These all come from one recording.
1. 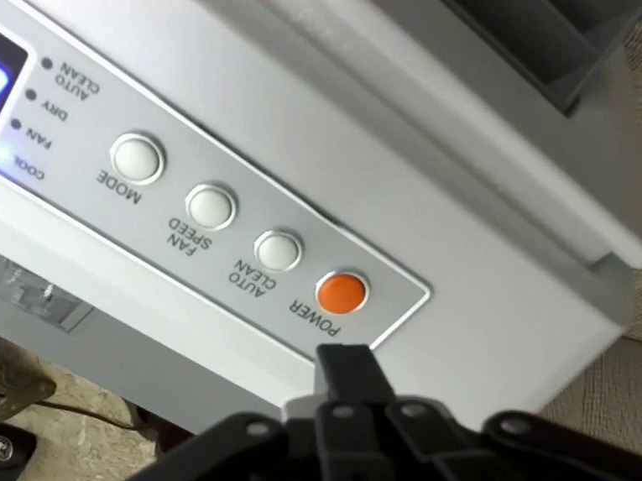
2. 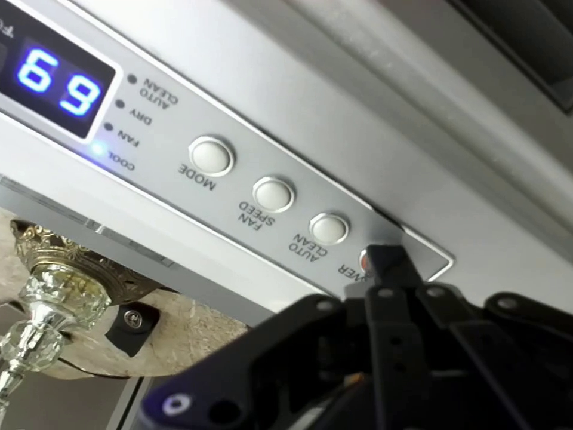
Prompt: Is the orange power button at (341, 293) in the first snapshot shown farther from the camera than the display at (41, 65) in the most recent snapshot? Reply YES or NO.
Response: YES.

